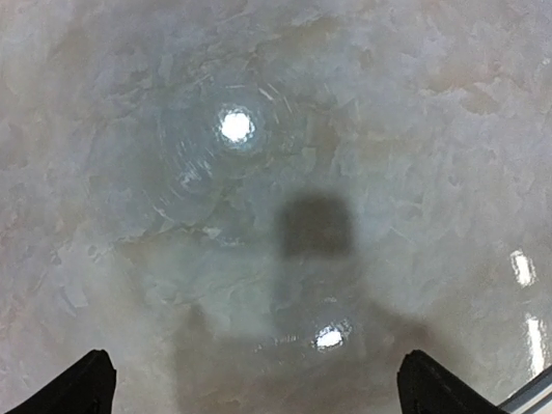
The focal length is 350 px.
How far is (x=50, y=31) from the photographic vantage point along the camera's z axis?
0.553 ft

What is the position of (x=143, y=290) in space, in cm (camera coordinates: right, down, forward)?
(-7.3, 4.6, 18.3)

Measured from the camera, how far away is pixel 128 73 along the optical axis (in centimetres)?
17.2

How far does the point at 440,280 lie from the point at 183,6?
0.692ft

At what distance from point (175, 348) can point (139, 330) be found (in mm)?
23

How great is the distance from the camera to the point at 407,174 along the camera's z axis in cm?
17.9

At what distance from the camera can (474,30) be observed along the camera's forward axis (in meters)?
0.172

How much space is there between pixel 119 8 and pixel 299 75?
4.43 inches

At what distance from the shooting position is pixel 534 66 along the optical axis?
0.174 m

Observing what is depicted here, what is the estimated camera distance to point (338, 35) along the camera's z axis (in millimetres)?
172

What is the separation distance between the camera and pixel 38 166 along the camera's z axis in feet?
0.577

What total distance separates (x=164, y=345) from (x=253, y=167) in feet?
0.369

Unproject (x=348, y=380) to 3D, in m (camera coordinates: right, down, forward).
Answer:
(0.043, 0.102, 0.188)

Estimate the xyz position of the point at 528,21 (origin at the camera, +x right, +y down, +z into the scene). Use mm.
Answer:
(171, -120, 171)

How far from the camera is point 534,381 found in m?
0.193

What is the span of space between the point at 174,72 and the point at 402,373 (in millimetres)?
172

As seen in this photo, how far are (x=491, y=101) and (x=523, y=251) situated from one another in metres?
0.094

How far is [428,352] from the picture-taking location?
188 mm
